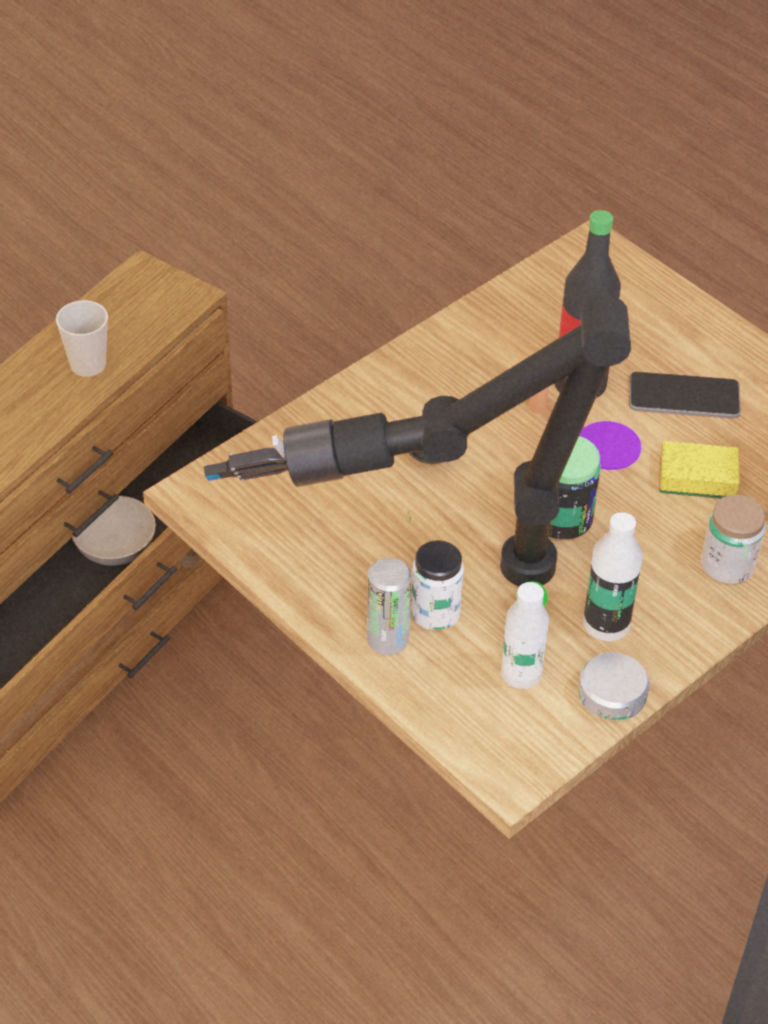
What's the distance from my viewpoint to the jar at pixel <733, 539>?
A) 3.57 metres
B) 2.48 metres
B
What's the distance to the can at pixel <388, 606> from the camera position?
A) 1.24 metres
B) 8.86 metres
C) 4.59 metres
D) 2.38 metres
D
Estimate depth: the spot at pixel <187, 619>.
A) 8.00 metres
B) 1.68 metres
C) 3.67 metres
C
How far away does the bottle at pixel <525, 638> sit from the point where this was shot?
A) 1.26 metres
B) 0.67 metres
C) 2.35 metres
C
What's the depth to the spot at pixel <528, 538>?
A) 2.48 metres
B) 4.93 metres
A
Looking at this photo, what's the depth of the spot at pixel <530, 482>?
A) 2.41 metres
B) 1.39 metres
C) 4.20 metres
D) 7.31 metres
A
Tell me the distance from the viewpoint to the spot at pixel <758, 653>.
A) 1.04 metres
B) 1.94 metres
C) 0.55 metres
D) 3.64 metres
D
